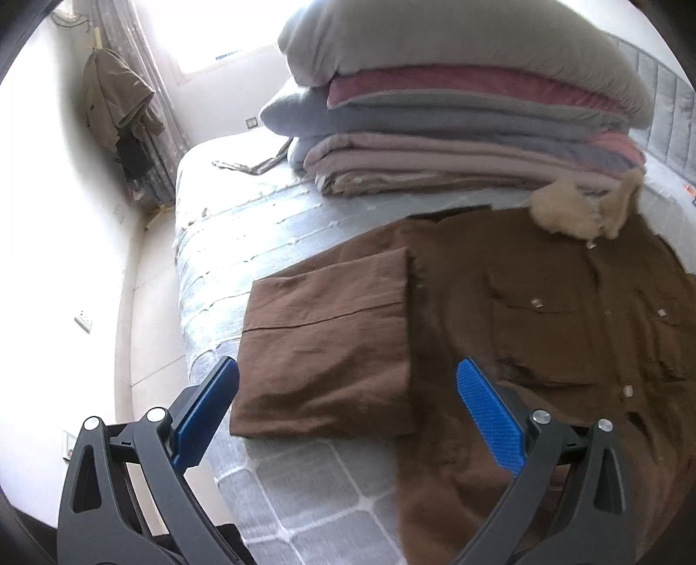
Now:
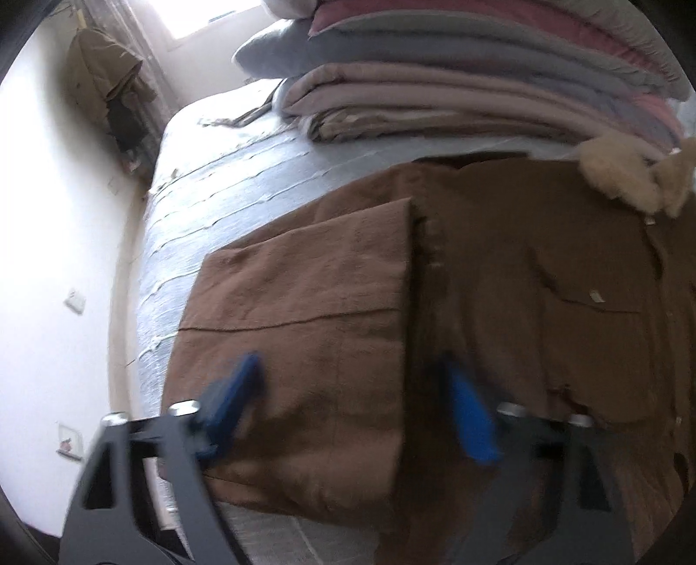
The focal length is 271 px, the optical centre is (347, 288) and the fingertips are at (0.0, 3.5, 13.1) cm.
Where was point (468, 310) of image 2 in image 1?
[441, 312]
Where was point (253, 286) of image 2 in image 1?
[306, 299]
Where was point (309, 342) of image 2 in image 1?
[354, 323]
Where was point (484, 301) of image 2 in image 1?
[452, 307]
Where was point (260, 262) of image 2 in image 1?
[309, 285]
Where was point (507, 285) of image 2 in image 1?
[467, 298]
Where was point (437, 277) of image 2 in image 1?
[422, 292]
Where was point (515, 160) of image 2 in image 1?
[480, 212]
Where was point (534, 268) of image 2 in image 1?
[487, 286]
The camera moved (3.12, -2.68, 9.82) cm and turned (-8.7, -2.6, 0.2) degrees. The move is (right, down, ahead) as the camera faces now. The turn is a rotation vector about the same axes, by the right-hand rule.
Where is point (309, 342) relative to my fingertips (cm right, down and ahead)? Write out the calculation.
Same point in image 1: (354, 323)
Lens distortion: small
With the camera's turn undone = (354, 323) rotated by (8.7, 2.6, -0.2) degrees = (366, 282)
Parallax in y = 282 - 342 = -60 px
Pixels from centre = 282 - 288 = -6 px
Depth = (focal length * move down - pixels from centre * move ahead) / parallax = (271 * (-2.68) - (-6) * 9.82) / (-60) = (-726.28 - (-58.92)) / (-60) = -667.36 / (-60) = 11.1 cm
Right of the camera = (x - centre x) * depth / focal length = (309 - 347) * 11.1 / 271 = -1.6 cm
Down from the camera = (y - centre y) * depth / focal length = (342 - 288) * 11.1 / 271 = 2.2 cm
Offset = (right, down, depth) - fingertips = (-1.6, 2.2, 11.1) - (0.0, 3.5, 13.1) = (-1.6, -1.3, -2.0) cm
Between the fingers? maybe
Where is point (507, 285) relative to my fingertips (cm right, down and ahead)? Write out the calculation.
Same point in image 1: (467, 298)
Lens distortion: too large to triangulate
Depth by eye ~ 15.6 cm
Right of the camera ~ 10.5 cm
Down from the camera ~ -0.2 cm
Offset = (right, down, depth) - fingertips = (10.5, -0.2, 15.6) - (0.0, 3.5, 13.1) = (10.5, -3.7, 2.5) cm
Between the fingers? no
